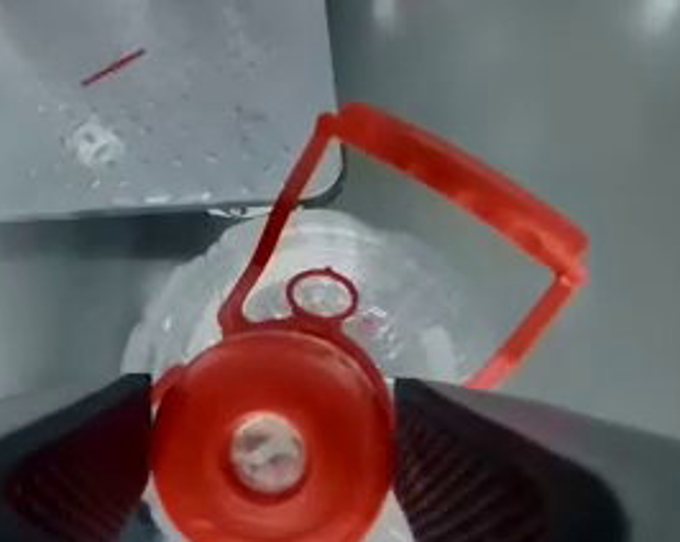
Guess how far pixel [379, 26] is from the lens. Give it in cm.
72.1 cm.

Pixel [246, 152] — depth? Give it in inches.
18.5 in.

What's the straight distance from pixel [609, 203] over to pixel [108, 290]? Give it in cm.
90.0 cm.

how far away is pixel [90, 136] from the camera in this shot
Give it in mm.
475 mm.

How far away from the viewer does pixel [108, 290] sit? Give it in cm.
61.4 cm.

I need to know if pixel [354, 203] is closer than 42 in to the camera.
Yes.

